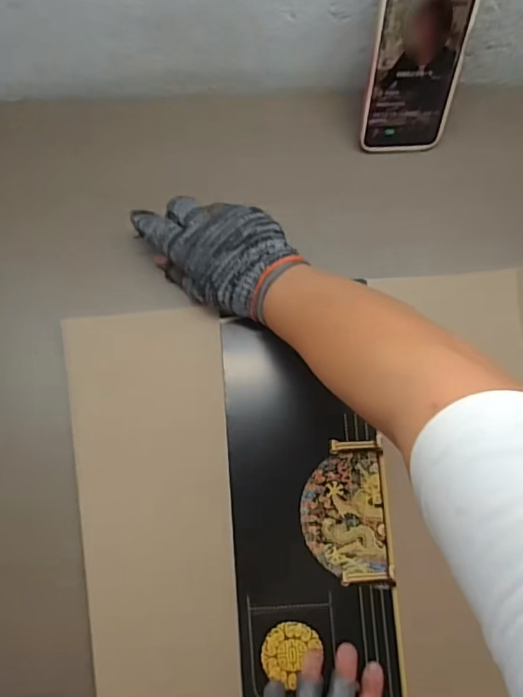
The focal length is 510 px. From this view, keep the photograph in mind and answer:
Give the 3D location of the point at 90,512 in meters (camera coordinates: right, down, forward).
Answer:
(-0.152, 0.148, 0.441)

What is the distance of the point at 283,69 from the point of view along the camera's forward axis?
0.541m

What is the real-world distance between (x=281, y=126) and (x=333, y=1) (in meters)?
0.139

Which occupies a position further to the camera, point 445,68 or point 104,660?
point 445,68

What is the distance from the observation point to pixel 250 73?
1.779 ft

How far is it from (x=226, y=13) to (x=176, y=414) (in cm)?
35.8

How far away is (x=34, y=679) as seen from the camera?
0.479 metres

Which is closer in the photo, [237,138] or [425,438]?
[425,438]

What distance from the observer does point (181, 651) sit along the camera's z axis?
0.441m

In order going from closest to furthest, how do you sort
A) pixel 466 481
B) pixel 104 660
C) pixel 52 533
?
pixel 466 481 → pixel 104 660 → pixel 52 533

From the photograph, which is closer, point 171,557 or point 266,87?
point 171,557

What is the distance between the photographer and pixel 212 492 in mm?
495

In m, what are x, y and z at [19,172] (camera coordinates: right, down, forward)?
(-0.262, -0.186, 0.579)

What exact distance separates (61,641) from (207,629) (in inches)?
7.00

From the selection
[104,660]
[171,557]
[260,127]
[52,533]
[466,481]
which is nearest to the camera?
[466,481]

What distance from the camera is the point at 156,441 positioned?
483mm

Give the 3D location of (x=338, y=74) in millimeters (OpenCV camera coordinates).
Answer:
(79, -274, 554)

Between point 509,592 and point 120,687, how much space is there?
14.68 inches

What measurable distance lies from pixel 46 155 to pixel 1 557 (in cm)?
43.4

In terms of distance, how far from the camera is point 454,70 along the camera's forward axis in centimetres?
47.8

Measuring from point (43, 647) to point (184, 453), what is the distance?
0.846 feet

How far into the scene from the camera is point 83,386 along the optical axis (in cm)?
46.0

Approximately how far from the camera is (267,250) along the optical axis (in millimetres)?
452
